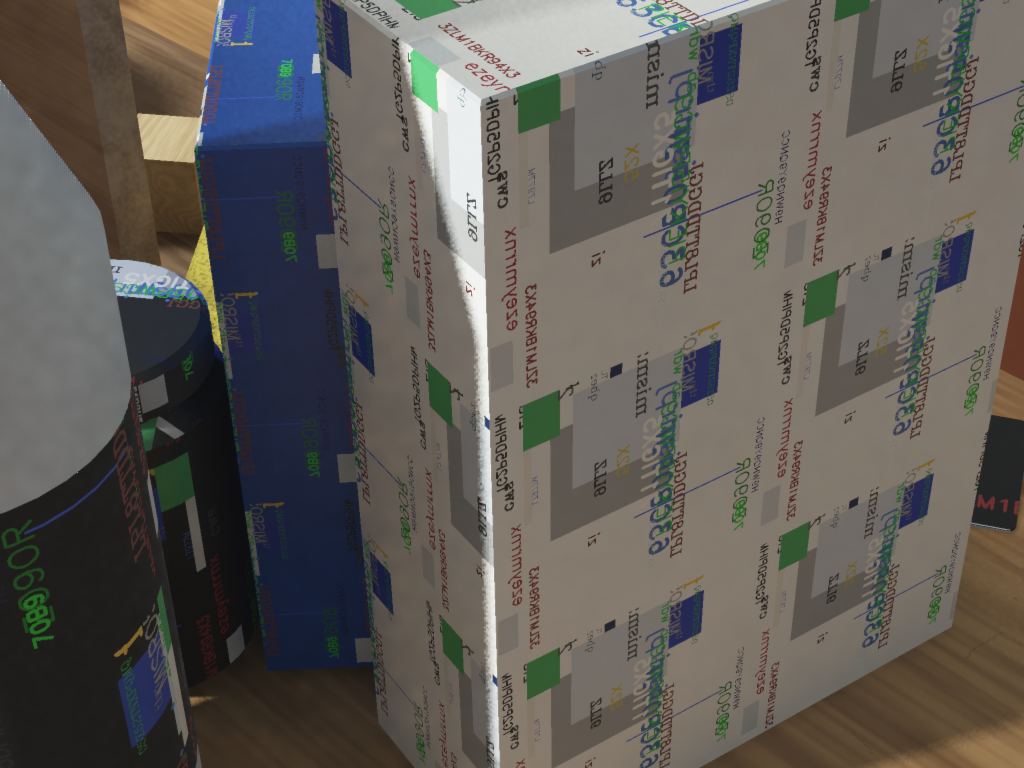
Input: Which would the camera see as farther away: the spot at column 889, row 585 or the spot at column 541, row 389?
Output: spot at column 889, row 585
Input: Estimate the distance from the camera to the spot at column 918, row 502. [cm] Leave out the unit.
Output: 47.8
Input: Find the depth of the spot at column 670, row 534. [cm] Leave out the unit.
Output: 42.3
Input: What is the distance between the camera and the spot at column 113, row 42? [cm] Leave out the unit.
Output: 55.9
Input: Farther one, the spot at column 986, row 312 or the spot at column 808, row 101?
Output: spot at column 986, row 312
